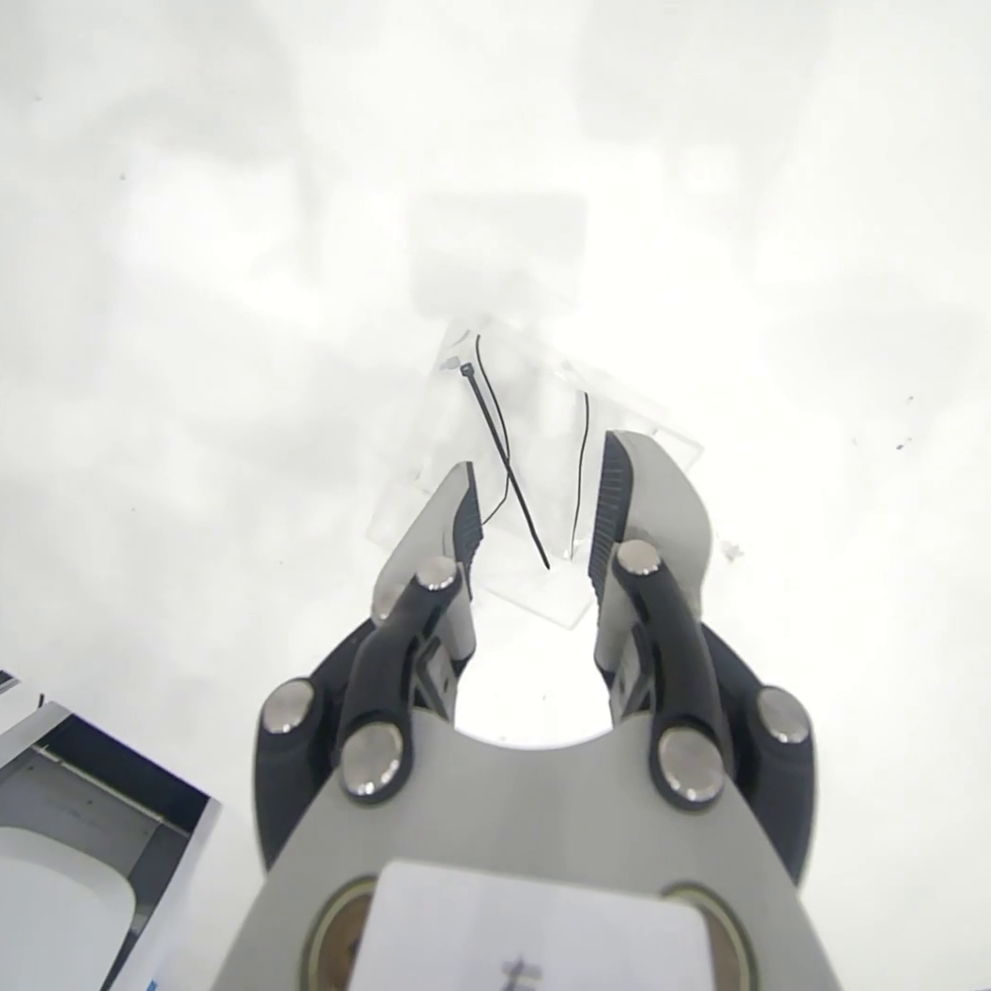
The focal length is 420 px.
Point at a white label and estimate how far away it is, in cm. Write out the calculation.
Position in the image: (442, 927)
Endpoints: (366, 925), (705, 925)
Size in the image = 705 - 366 = 339 px
Actual size ≈ 3.6 cm
Depth = focal length × actual size / size in the image = 420 × 3.6 / 339 = 4.5 cm
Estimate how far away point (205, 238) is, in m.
0.162
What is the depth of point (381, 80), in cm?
14.0
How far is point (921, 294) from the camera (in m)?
0.151
